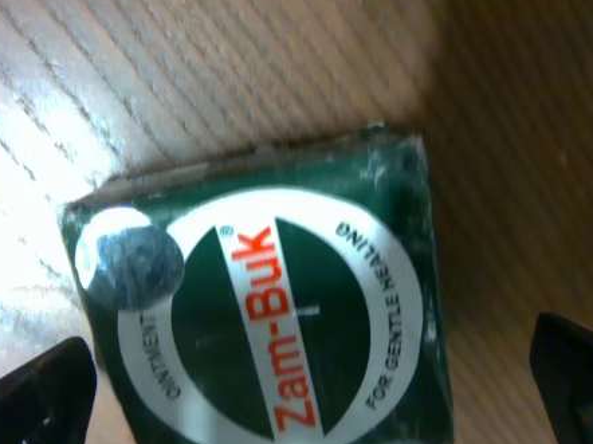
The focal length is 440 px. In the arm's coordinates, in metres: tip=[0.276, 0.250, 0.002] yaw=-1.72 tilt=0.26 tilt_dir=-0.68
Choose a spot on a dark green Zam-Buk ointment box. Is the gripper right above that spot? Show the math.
Dark green Zam-Buk ointment box: at (254, 259)
Spot straight below the gripper: (298, 365)
Gap right in the image ≈ -0.009 m
Gap up in the image ≈ 0.029 m
Image right, in the arm's axes = (cos(yaw), sin(yaw)) = (cos(-1.72), sin(-1.72)) = (-0.149, -0.989)
Image up, in the arm's axes = (-sin(yaw), cos(yaw)) = (0.989, -0.149)
Move = gap right × image right + gap up × image up = -0.009 × (-0.149, -0.989) + 0.029 × (0.989, -0.149) = (0.030, 0.005) m
New position = tip + move = (0.276, 0.250) + (0.030, 0.005) = (0.306, 0.255) m
Length of the move = √(0.030² + 0.005²) = 0.030 m
Lined up (within 0.02 m)? 0.030 ≥ 0.02, so no
